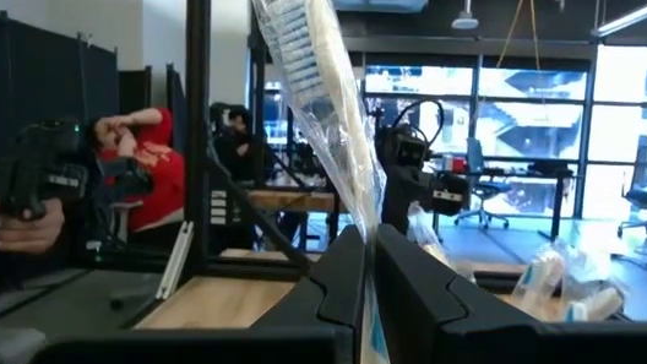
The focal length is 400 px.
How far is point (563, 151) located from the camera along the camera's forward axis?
170.74 inches

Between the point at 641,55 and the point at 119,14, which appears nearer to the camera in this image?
the point at 119,14

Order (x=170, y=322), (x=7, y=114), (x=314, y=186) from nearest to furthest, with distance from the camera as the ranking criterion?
1. (x=170, y=322)
2. (x=314, y=186)
3. (x=7, y=114)

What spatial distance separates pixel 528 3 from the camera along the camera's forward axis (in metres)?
4.181

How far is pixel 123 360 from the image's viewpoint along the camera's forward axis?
1.37 inches

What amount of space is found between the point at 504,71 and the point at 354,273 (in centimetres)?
488.3

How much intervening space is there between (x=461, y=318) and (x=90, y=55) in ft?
12.004

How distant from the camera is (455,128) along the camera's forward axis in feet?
14.749

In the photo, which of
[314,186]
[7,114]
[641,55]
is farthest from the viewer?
[641,55]

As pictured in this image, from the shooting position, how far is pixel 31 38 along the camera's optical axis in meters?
2.603

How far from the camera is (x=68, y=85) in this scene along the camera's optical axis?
2.893m

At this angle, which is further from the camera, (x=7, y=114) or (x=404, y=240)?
(x=7, y=114)

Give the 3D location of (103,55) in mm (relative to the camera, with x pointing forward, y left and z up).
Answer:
(3243, 1767, 1015)

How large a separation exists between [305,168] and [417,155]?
145.9cm

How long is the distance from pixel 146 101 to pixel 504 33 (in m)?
3.709

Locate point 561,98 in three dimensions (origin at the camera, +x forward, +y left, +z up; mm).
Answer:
(4291, -2634, 921)

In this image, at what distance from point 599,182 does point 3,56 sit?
528.6 cm

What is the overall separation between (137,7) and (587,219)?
4.942 m

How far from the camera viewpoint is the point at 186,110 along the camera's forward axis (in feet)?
2.424

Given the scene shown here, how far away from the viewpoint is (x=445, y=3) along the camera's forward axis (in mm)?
4290

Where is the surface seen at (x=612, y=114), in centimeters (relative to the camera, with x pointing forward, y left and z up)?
(416.7, -311.8, 72.7)

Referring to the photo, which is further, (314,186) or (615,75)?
(615,75)

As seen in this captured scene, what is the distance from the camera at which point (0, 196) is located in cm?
62.5
